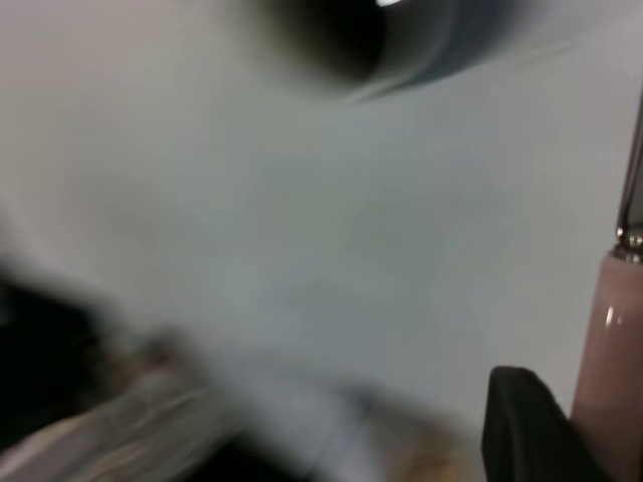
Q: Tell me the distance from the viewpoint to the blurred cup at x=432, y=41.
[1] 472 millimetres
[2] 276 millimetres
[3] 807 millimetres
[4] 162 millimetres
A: 2
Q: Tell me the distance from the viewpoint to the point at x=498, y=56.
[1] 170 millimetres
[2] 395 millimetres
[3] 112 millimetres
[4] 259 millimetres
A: 4
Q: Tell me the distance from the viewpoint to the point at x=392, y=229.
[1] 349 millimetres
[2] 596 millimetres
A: 1
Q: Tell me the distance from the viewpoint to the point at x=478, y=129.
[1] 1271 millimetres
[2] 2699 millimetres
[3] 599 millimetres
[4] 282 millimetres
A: 4
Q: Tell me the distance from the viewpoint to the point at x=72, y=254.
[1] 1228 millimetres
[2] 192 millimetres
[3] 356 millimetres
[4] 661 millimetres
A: 4
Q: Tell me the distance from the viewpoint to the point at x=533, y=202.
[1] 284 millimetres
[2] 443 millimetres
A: 1
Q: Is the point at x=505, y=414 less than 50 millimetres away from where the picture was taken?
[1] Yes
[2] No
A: 2
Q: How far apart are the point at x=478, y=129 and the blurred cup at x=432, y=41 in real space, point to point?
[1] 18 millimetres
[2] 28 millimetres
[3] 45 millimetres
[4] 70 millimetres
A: 3
